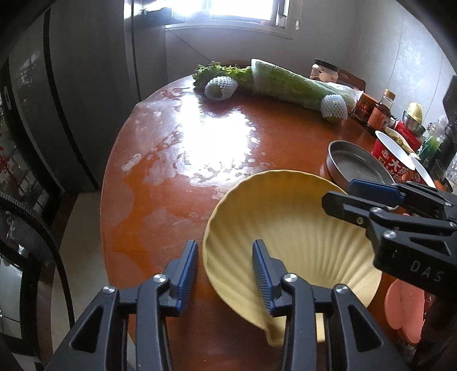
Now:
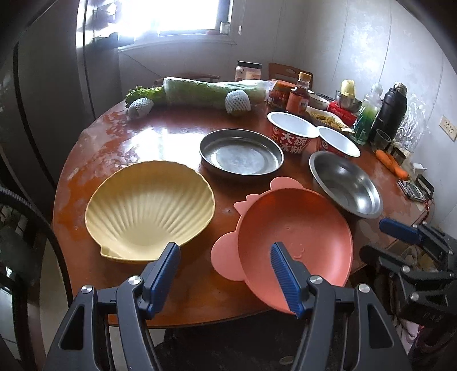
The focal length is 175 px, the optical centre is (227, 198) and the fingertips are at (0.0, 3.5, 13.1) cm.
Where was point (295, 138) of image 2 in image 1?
[401, 167]
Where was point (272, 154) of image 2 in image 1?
[382, 180]
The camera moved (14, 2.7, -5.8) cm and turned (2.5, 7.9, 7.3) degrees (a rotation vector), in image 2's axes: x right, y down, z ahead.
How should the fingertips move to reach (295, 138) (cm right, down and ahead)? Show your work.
Match in image 1: (401, 167)
Lens distortion: too large to triangulate
Depth by eye ~ 28.0 cm
Right of the camera ~ 12.2 cm
Down from the camera ~ -10.8 cm
From the fingertips = (right, down, depth) - fingertips = (12.2, -10.8, 28.0) - (0.0, 3.5, 13.1) = (12.2, -14.3, 14.9) cm
Is that point where the fingertips would close? no
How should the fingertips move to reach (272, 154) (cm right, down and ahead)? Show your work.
Match in image 1: (382, 180)
Lens distortion: too large to triangulate
Depth by eye ~ 29.7 cm
Right of the camera ~ 8.2 cm
Down from the camera ~ -7.9 cm
From the fingertips = (right, down, depth) - fingertips = (8.2, -7.9, 29.7) - (0.0, 3.5, 13.1) = (8.2, -11.4, 16.6) cm
Is that point where the fingertips would close? no
